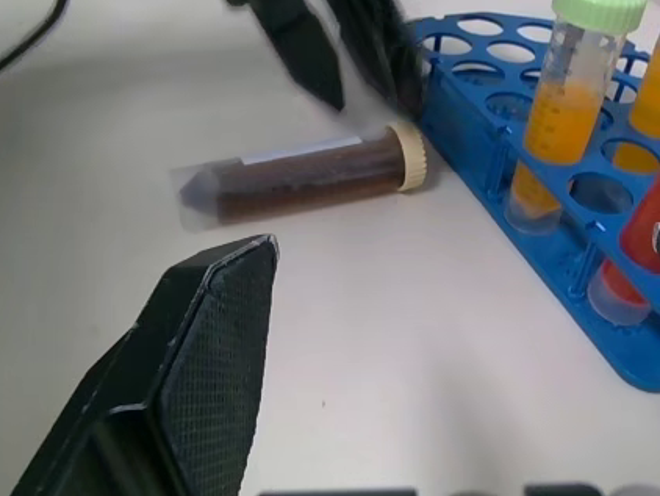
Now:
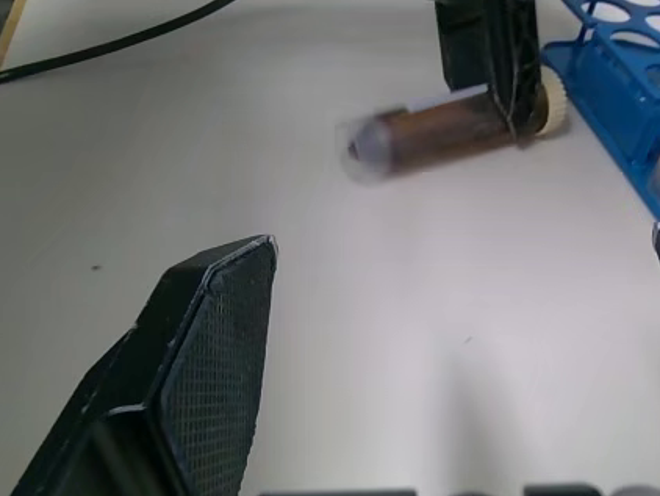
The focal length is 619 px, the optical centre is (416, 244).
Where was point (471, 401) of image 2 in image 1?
[327, 474]
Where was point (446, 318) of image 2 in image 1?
[299, 386]
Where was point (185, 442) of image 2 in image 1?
on the gripper
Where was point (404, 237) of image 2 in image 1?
hidden
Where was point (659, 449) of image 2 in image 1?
hidden
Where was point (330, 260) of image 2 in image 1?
hidden
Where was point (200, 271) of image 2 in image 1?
on the gripper
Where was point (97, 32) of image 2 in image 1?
out of view
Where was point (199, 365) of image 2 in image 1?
on the gripper
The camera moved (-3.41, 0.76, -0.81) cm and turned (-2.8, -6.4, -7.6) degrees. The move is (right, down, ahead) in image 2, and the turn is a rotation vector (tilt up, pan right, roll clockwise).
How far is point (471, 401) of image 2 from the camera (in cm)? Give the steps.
In image 1: (327, 474)
Lens distortion: small
Corrected for the turn = (327, 474) rotated by (2.8, 6.4, 7.6) degrees = (371, 429)
Parallax in x = 371 - 471 = -100 px
Pixels from centre = 371 - 416 = -45 px
Depth = (focal length × move right - pixels from centre × move ahead) / parallax = (619 × (-3.41) - (-45) × (-0.81)) / (-100) = (-2110.79 - 36.45) / (-100) = -2147.24 / (-100) = 21.5 cm
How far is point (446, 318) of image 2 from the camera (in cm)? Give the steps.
In image 1: (299, 386)
Lens distortion: small
Corrected for the turn = (299, 386) rotated by (2.8, 6.4, 7.6) degrees = (355, 341)
Parallax in x = 355 - 446 = -91 px
Pixels from centre = 355 - 416 = -61 px
Depth = (focal length × move right - pixels from centre × move ahead) / parallax = (619 × (-3.41) - (-61) × (-0.81)) / (-91) = (-2110.79 - 49.41) / (-91) = -2160.2 / (-91) = 23.7 cm
